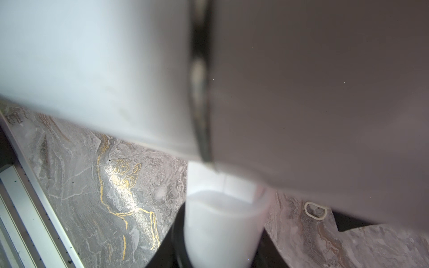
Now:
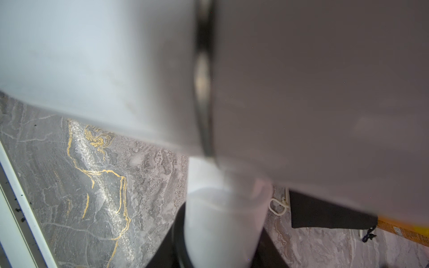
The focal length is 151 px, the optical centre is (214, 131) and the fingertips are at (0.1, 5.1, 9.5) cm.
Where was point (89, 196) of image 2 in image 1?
[125, 237]
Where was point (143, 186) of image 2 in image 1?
[171, 217]
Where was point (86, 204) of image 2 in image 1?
[124, 245]
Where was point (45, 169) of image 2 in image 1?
[86, 219]
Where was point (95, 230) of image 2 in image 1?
out of view
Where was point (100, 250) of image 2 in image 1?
out of view
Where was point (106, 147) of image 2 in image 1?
[132, 187]
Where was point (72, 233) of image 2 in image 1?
out of view
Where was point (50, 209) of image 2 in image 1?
[95, 256]
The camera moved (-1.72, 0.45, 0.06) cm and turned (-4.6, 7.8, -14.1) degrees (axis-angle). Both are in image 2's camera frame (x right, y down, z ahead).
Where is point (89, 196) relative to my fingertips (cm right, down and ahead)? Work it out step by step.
In image 1: (125, 237)
Lens distortion: small, but non-square pixels can throw off triangulation
Depth by eye: about 22.0 cm
Right of the camera: about -18.3 cm
Down from the camera: about 8.8 cm
From the fingertips = (right, down, depth) - fingertips = (-18.3, 8.8, 22.0) - (0.1, 5.1, 9.5) = (-18.4, 3.7, 12.5) cm
Between the fingers? no
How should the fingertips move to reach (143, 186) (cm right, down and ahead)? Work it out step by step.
In image 1: (171, 217)
Lens distortion: small, but non-square pixels can throw off triangulation
Depth by eye: about 24.1 cm
Right of the camera: about -11.5 cm
Down from the camera: about 8.2 cm
From the fingertips = (right, down, depth) - fingertips = (-11.5, 8.2, 24.1) - (0.1, 5.1, 9.5) = (-11.6, 3.1, 14.6) cm
Between the fingers? no
